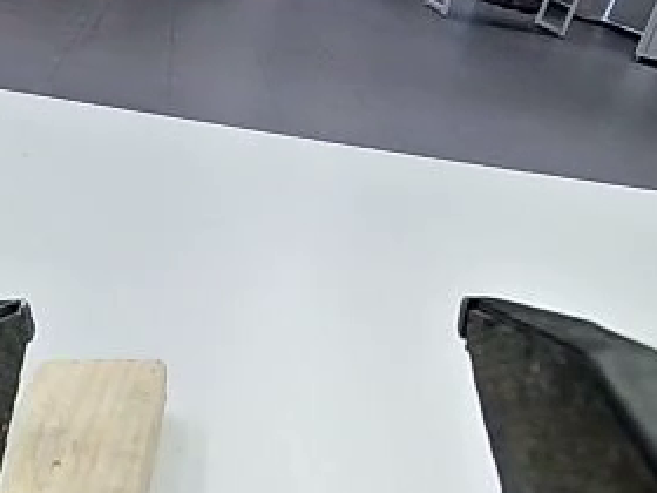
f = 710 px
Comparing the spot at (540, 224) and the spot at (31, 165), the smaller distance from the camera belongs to the spot at (31, 165).
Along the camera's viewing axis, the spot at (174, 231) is 0.31 metres out.
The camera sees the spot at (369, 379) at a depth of 0.25 metres.
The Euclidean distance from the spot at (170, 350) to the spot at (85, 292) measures 0.04 metres.
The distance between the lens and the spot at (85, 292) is 0.26 metres.
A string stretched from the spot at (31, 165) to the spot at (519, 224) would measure 0.26 metres.
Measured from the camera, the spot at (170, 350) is 0.24 metres away.
